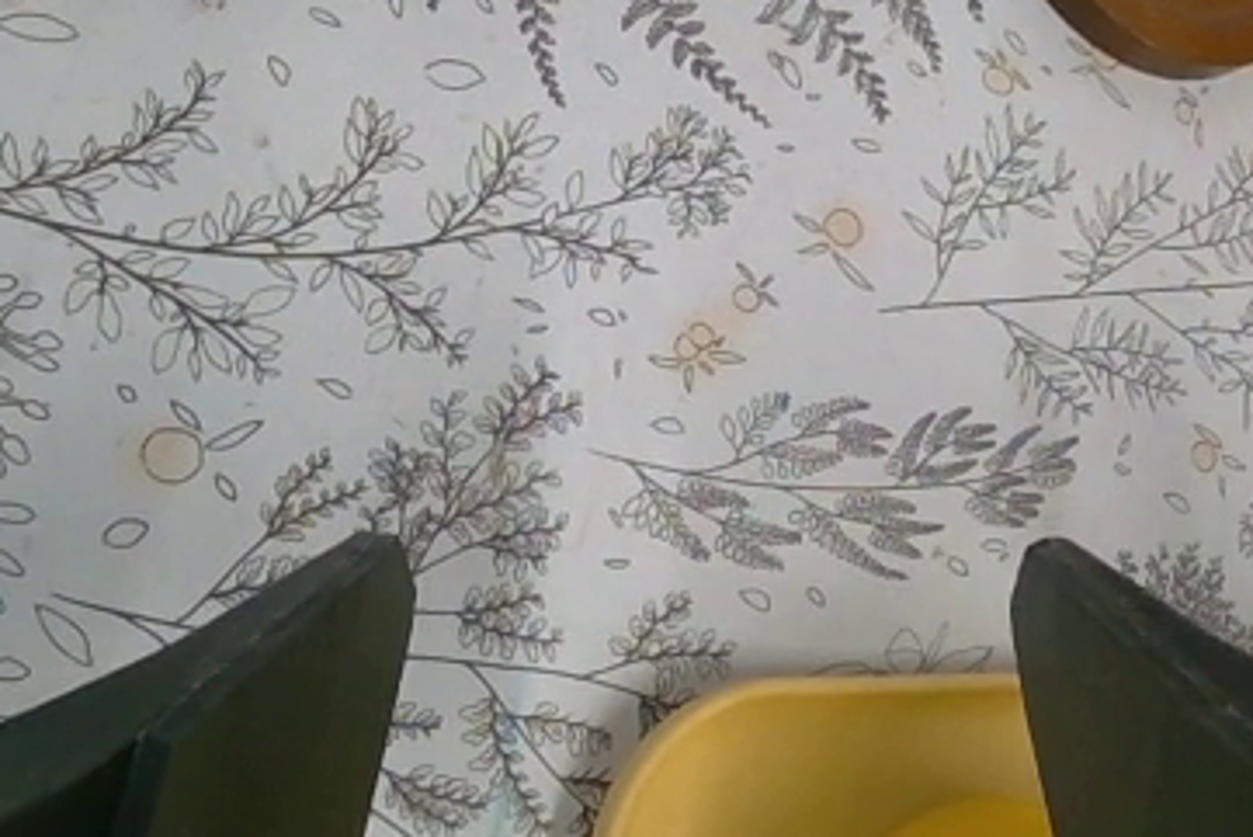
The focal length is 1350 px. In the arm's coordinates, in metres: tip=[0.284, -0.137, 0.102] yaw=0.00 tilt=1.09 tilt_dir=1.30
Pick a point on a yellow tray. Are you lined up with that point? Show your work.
Yellow tray: at (751, 804)
Where the gripper would land if it went straight down: (460, 577)
Offset right in the image ~ 0.054 m
Offset up in the image ~ -0.041 m
Image right, in the arm's axes = (cos(yaw), sin(yaw)) = (cos(0.00), sin(0.00)) = (1.000, 0.000)
Image up, in the arm's axes = (-sin(yaw), cos(yaw)) = (0.000, 1.000)
Move = offset right * image right + offset up * image up = 0.054 * (1.000, 0.000) + (-0.041) * (0.000, 1.000) = (0.054, -0.041) m
New position = tip + move = (0.284, -0.137) + (0.054, -0.041) = (0.338, -0.178) m
Length of the move = sqrt(0.054**2 + (-0.041)**2) = 0.068 m
Lined up (within 0.02 m)? 0.068 >= 0.02, so no
